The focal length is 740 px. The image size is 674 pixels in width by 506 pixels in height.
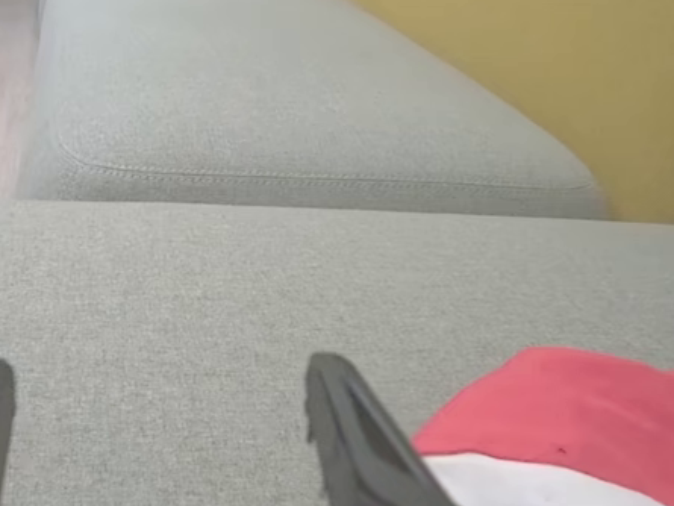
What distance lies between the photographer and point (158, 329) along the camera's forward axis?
33.6 centimetres

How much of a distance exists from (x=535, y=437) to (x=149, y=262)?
22.5cm

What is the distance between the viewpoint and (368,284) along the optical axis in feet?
1.353

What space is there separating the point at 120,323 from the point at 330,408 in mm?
257

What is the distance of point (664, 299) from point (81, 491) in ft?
1.135

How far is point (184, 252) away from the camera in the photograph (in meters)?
0.413

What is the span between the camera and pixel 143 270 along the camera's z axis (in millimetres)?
383

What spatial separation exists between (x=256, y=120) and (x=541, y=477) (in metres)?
0.529

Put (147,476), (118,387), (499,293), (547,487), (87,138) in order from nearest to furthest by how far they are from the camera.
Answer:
(547,487) → (147,476) → (118,387) → (499,293) → (87,138)

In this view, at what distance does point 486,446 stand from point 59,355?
176 mm

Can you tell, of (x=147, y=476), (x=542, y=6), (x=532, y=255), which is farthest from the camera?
(x=542, y=6)

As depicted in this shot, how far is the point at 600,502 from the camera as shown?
0.229m

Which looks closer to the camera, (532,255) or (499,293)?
(499,293)

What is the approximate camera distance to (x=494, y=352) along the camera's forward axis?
0.371 m

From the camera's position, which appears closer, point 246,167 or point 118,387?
point 118,387

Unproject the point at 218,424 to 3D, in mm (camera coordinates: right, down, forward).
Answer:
(-46, 68, 287)

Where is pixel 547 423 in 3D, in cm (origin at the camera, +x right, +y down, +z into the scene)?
(6.5, 5.5, 25.3)

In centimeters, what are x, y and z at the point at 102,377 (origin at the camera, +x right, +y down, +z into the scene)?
(-9.7, 5.2, 29.7)

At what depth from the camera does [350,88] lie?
80.8cm

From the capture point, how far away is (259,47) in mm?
905

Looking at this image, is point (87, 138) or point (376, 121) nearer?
point (87, 138)

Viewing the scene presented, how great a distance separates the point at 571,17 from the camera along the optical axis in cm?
93.6
